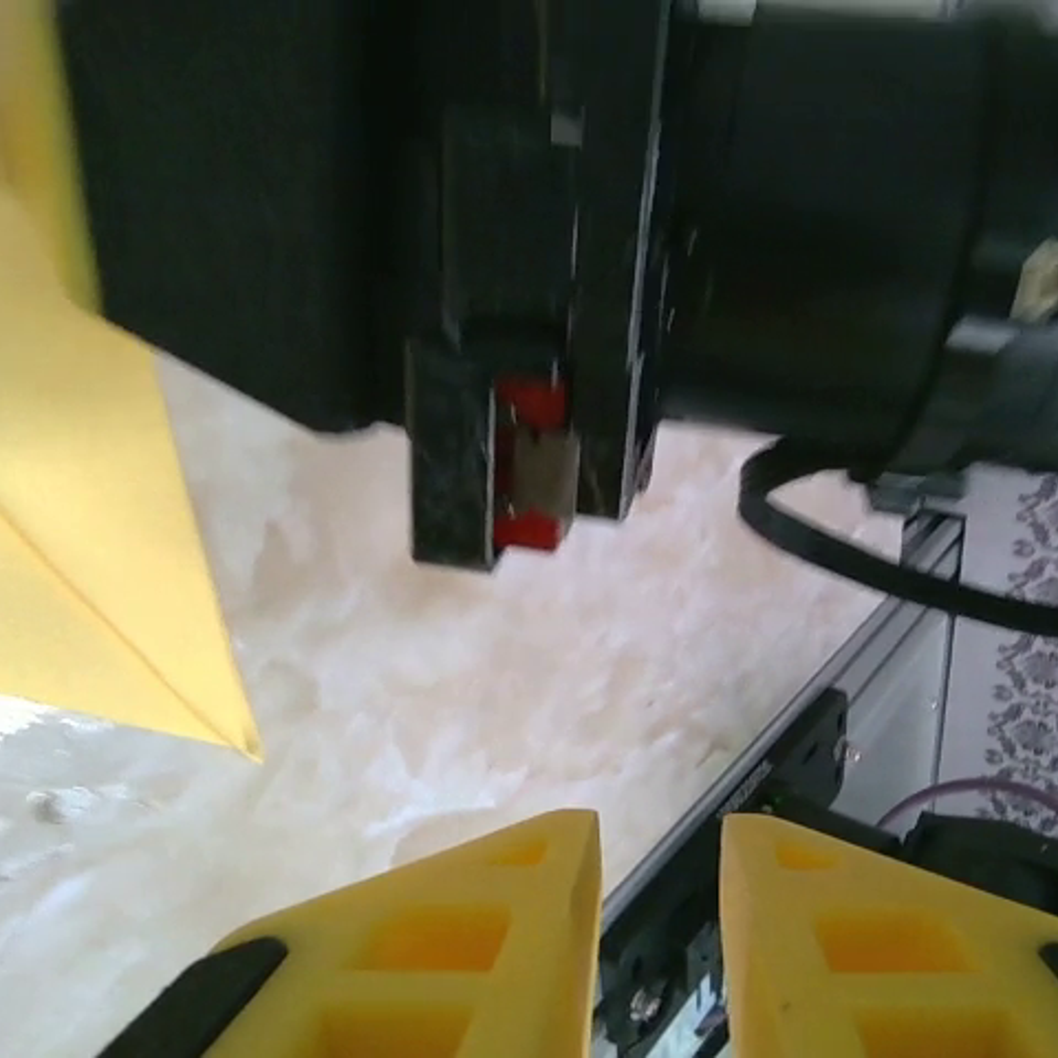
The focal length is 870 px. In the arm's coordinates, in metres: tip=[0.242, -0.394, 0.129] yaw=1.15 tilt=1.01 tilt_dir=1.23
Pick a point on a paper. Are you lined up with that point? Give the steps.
Paper: at (65, 486)
Going straight down, the gripper lands at: (117, 601)
Error right in the picture ≈ -0.004 m
Error up in the picture ≈ 0.023 m
Picture right, in the arm's axes = (cos(yaw), sin(yaw)) = (cos(1.15), sin(1.15)) = (0.408, 0.913)
Picture up, in the arm's axes = (-sin(yaw), cos(yaw)) = (-0.913, 0.408)
Move = error right * picture right + error up * picture up = -0.004 * (0.408, 0.913) + 0.023 * (-0.913, 0.408) = (-0.023, 0.006) m
Target = tip + move = (0.242, -0.394) + (-0.023, 0.006) = (0.219, -0.388) m
Distance to move = sqrt((-0.023)^2 + 0.006^2) = 0.024 m
Lined up (within 0.02 m)? 0.024 >= 0.02, so no
